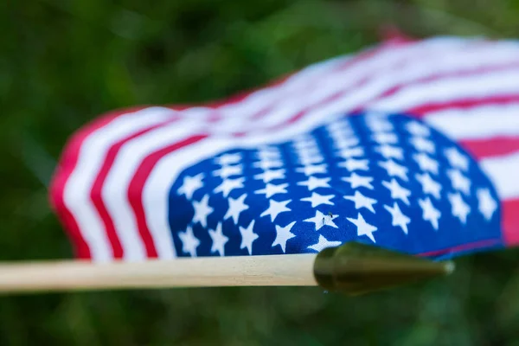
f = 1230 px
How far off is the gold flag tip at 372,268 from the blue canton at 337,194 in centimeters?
4 cm
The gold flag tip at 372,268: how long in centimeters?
2 cm
